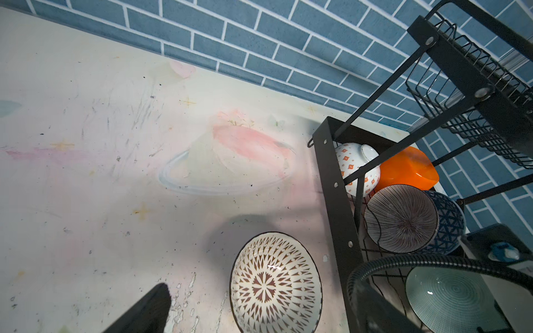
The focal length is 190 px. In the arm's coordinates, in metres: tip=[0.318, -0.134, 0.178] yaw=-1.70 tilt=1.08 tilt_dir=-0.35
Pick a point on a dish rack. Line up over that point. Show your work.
Dish rack: pixel (335, 184)
Where the gripper would land: (203, 303)
Gap right in the image ~ 0.190 m
Gap up in the image ~ 0.164 m
Image right, in the arm's axes = (cos(yaw), sin(yaw)) = (cos(-1.70), sin(-1.70)) = (-0.129, -0.992)
Image up, in the arm's axes = (-sin(yaw), cos(yaw)) = (0.992, -0.129)
Move = gap right * image right + gap up * image up = 0.190 * (-0.129, -0.992) + 0.164 * (0.992, -0.129) = (0.138, -0.210) m
Target = tip + move = (0.318, -0.134) + (0.138, -0.210) = (0.456, -0.344) m
Length of the move = sqrt(0.138**2 + (-0.210)**2) = 0.251 m
Lined up before the move (within 0.02 m)? 0.251 >= 0.02, so no
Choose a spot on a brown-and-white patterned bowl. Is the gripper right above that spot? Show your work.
Brown-and-white patterned bowl: pixel (276, 284)
Where the gripper would land: (203, 303)
Gap right in the image ~ 0.089 m
Gap up in the image ~ 0.020 m
Image right, in the arm's axes = (cos(yaw), sin(yaw)) = (cos(-1.70), sin(-1.70)) = (-0.129, -0.992)
Image up, in the arm's axes = (-sin(yaw), cos(yaw)) = (0.992, -0.129)
Move = gap right * image right + gap up * image up = 0.089 * (-0.129, -0.992) + 0.020 * (0.992, -0.129) = (0.008, -0.091) m
Target = tip + move = (0.318, -0.134) + (0.008, -0.091) = (0.326, -0.225) m
Length of the move = sqrt(0.008**2 + (-0.091)**2) = 0.091 m
Lined up (within 0.02 m)? 0.091 >= 0.02, so no
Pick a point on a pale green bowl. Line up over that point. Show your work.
Pale green bowl: pixel (450, 294)
Where the gripper would land: (203, 303)
Gap right in the image ~ 0.359 m
Gap up in the image ~ 0.008 m
Image right, in the arm's axes = (cos(yaw), sin(yaw)) = (cos(-1.70), sin(-1.70)) = (-0.129, -0.992)
Image up, in the arm's axes = (-sin(yaw), cos(yaw)) = (0.992, -0.129)
Move = gap right * image right + gap up * image up = 0.359 * (-0.129, -0.992) + 0.008 * (0.992, -0.129) = (-0.038, -0.357) m
Target = tip + move = (0.318, -0.134) + (-0.038, -0.357) = (0.280, -0.491) m
Length of the move = sqrt((-0.038)**2 + (-0.357)**2) = 0.359 m
Lined up before the move (within 0.02 m)? 0.359 >= 0.02, so no
